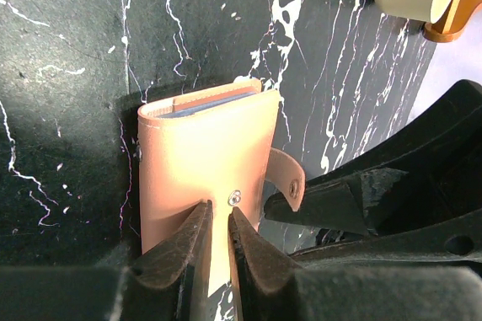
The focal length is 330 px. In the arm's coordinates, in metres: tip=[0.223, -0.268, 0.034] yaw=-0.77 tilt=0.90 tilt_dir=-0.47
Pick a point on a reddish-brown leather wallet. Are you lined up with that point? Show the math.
Reddish-brown leather wallet: pixel (205, 142)
Where the gripper would land if it went straight down: (213, 209)
Error right in the image ≈ -0.005 m
Error up in the image ≈ 0.038 m
Image right, in the arm's axes = (cos(yaw), sin(yaw)) = (cos(-0.77), sin(-0.77)) = (0.718, -0.696)
Image up, in the arm's axes = (-sin(yaw), cos(yaw)) = (0.696, 0.718)
Move = error right × image right + error up × image up = -0.005 × (0.718, -0.696) + 0.038 × (0.696, 0.718) = (0.023, 0.031) m
Goal = tip + move = (0.223, -0.268) + (0.023, 0.031) = (0.246, -0.237) m
Length of the move = √(0.023² + 0.031²) = 0.039 m
Lined up (within 0.02 m)? 0.039 ≥ 0.02, so no
